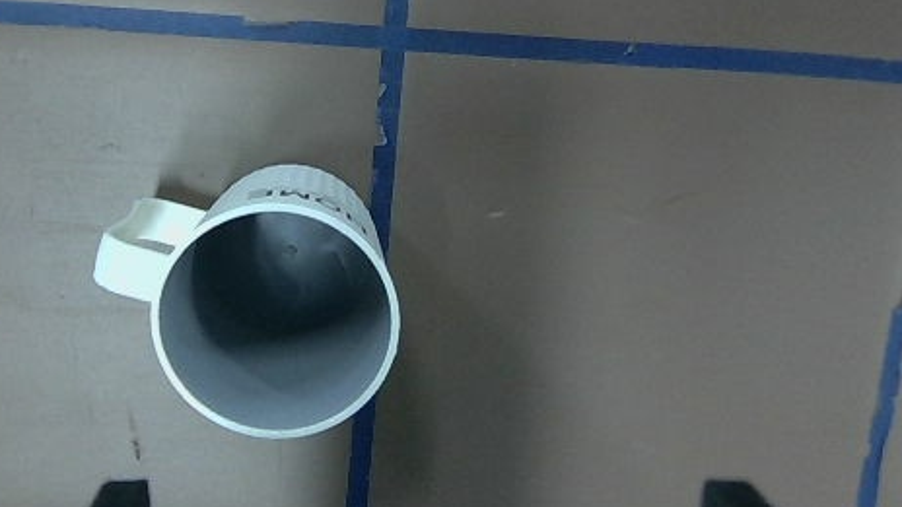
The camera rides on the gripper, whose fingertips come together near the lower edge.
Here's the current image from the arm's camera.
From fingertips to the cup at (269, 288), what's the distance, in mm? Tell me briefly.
Looks like 217 millimetres.

